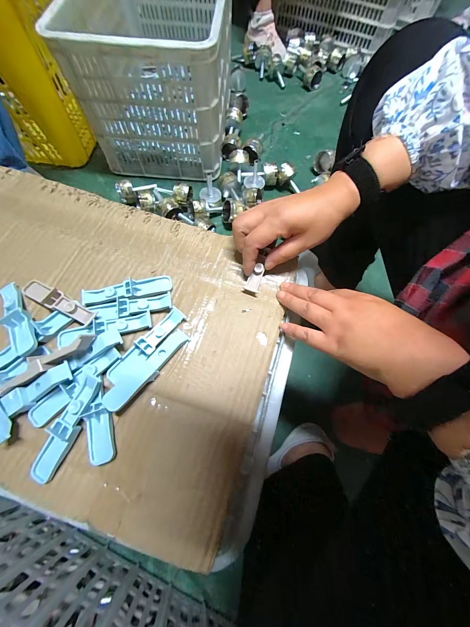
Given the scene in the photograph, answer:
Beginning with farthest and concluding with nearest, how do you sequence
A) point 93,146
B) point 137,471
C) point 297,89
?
point 297,89 → point 93,146 → point 137,471

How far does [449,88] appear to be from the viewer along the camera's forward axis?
204 millimetres

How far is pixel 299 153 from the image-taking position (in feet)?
2.68

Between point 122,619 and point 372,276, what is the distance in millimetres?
780

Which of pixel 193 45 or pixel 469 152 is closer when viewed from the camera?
pixel 469 152

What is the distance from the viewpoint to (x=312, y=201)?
247mm

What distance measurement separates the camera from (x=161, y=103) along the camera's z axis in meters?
0.56

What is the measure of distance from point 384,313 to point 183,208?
2.066 feet

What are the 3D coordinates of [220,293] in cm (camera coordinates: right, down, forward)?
(-1.7, -2.5, 28.7)

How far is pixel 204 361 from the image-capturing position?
0.26 metres

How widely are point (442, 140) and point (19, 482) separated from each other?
0.51 m

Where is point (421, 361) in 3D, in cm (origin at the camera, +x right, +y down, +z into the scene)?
(13.9, 3.6, 17.4)

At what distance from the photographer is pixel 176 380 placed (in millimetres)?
245

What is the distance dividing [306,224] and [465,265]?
19.8 cm

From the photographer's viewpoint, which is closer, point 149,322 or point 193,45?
point 149,322

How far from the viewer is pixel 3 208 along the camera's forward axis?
31.6 cm

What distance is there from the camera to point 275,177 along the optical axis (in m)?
0.70

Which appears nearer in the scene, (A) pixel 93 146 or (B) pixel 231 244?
(B) pixel 231 244

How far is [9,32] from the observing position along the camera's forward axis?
0.48 m

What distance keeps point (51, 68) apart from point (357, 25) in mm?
1144

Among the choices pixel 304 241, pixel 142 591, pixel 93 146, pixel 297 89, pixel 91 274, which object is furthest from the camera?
pixel 297 89

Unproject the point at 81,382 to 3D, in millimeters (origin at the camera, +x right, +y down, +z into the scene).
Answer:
(-151, 67, 230)

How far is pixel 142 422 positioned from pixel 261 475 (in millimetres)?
130
